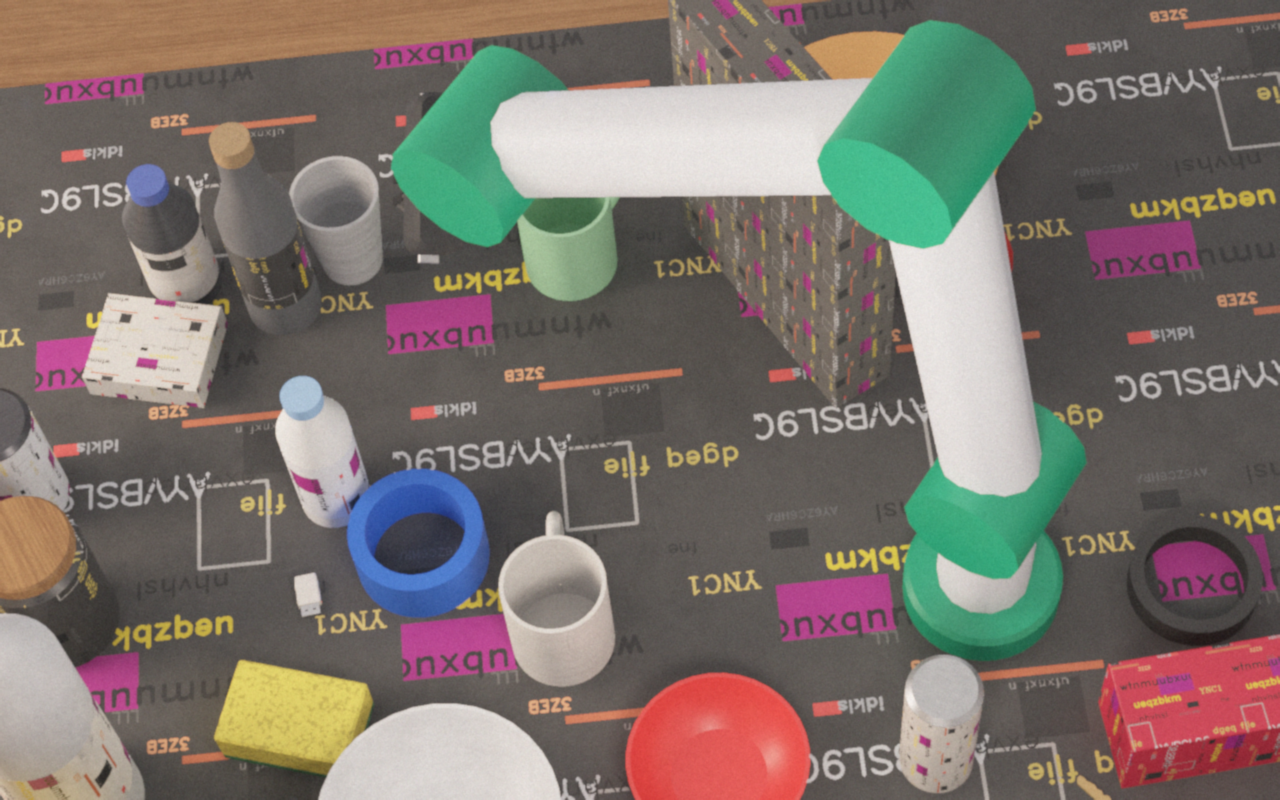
please estimate depth for the box at (155, 350)
[meters] Tell me briefly. The estimated depth of the box at (155, 350) from the camera is 2.02m.
What distance separates point (314, 245) from the jar at (55, 577) (meters)? Tell me briefly. The Euclidean distance from point (314, 245) to the jar at (55, 577) measures 0.36m.
how far away is the cup at (340, 217) from the camera in this shot
[meters] Tell me briefly. The distance from the camera to the cup at (340, 217) is 2.08m.
Compare point (928, 445) with point (769, 0): which one is closer to the camera? Tell me briefly. In the depth comparison of point (928, 445) and point (769, 0), the closer one is point (928, 445).
Which is farther from the spot the photo was taken from, point (882, 151) or the jar at (55, 577)? Tell me briefly. Of the two, point (882, 151) and the jar at (55, 577), the farther is the jar at (55, 577).
